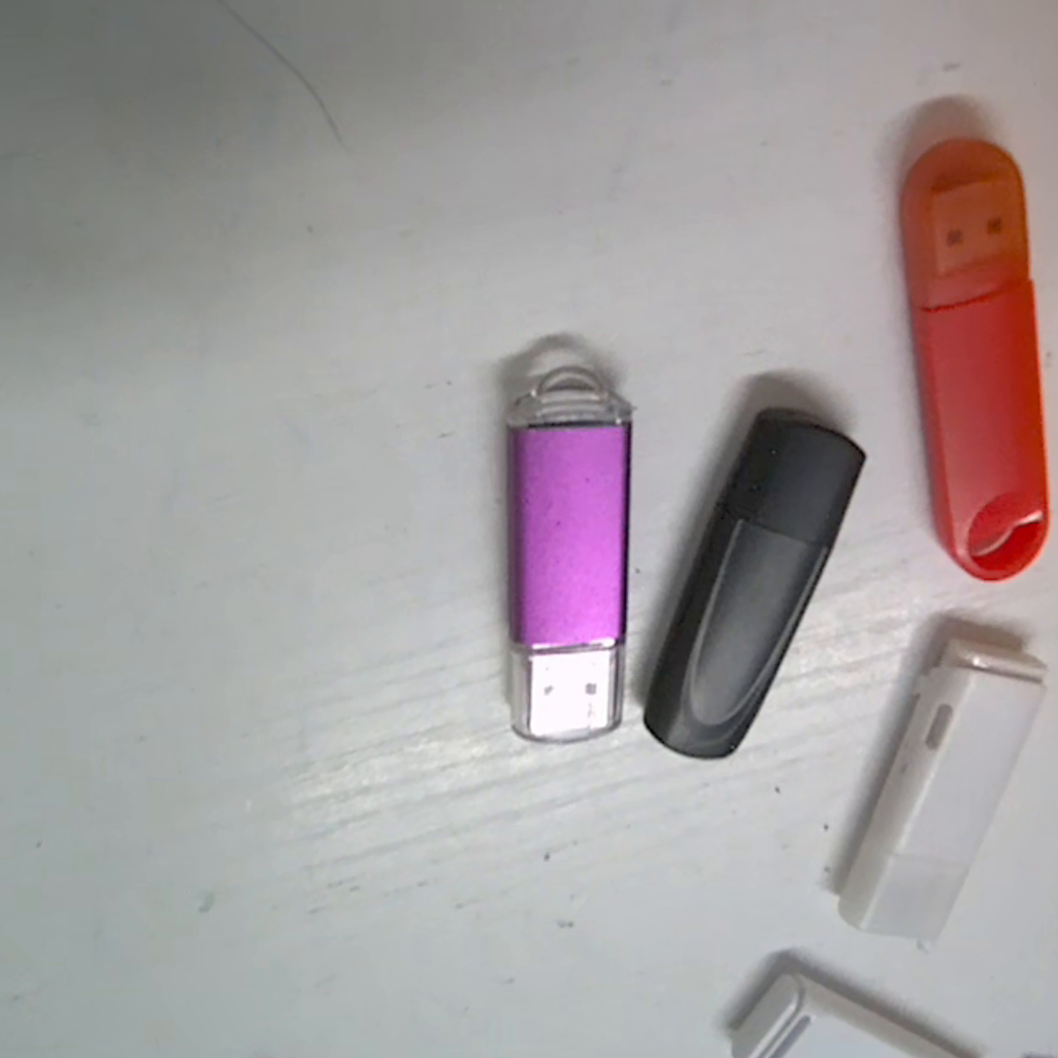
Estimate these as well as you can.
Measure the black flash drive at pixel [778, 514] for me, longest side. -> About 5.2 cm.
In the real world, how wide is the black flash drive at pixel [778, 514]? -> About 1.8 cm.
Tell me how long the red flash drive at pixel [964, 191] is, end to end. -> About 6.4 cm.
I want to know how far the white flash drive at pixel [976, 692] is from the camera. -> About 18.2 cm.
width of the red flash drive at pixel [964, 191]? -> About 1.8 cm.
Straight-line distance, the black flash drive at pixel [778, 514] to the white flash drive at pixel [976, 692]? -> About 4.9 cm.
